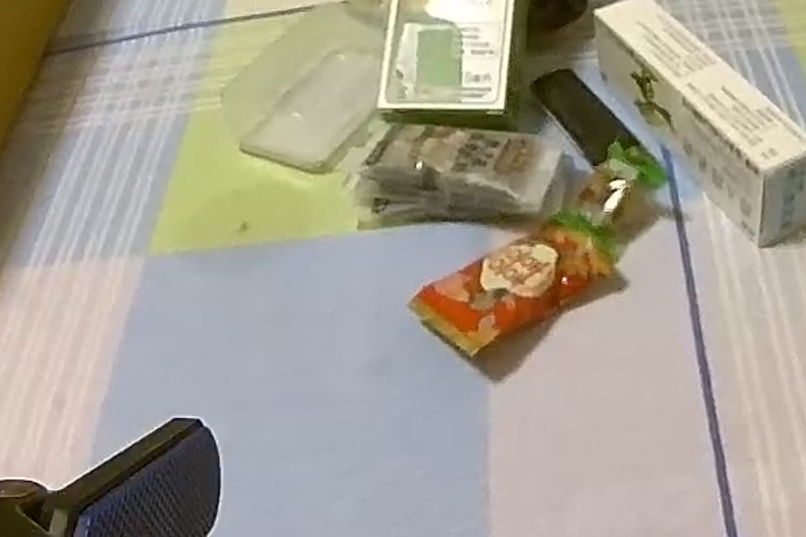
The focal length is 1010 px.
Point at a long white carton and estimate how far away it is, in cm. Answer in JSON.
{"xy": [754, 160], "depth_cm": 35.6}
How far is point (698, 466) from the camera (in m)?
0.31
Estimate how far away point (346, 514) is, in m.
0.31
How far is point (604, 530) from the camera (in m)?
0.30
